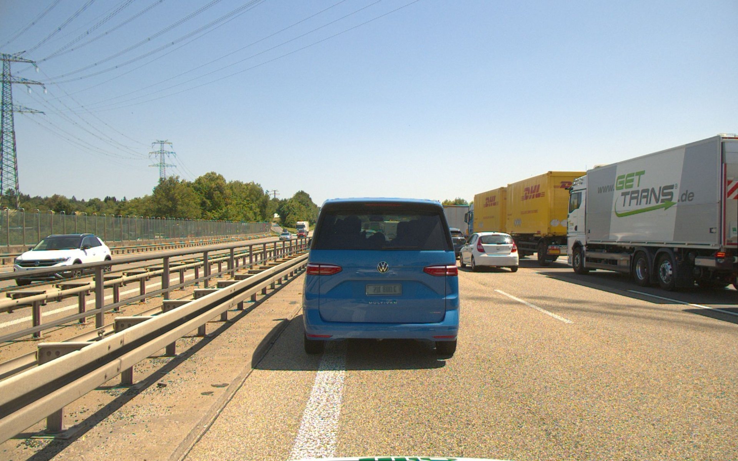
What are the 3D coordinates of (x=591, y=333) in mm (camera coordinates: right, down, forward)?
(3284, 1541, 9408)

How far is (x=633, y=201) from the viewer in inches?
732

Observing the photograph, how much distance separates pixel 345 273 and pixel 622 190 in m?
14.9

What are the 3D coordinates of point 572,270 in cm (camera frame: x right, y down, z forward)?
(795, 168, 2507)

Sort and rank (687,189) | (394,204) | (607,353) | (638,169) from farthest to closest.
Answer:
1. (638,169)
2. (687,189)
3. (607,353)
4. (394,204)

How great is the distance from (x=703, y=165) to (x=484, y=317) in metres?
7.62

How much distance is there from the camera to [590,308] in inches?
493

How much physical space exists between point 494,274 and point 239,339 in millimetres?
15254

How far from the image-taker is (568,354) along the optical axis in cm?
776

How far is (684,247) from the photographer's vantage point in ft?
54.3

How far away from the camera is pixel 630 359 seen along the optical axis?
7.54 meters

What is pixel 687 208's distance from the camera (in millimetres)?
15610

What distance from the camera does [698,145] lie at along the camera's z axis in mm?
15008

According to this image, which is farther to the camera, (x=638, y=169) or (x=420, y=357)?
(x=638, y=169)

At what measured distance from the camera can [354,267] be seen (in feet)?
22.9

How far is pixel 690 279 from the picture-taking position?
1613cm

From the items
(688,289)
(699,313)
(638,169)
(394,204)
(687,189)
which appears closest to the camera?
(394,204)

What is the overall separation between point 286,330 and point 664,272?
11.9m

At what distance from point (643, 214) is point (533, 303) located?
6.65 metres

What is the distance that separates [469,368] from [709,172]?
10.6 meters

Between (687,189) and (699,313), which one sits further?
(687,189)

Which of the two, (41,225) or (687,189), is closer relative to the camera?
(687,189)

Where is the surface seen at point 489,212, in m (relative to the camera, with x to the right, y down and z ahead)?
(7.20, -0.85, 38.89)
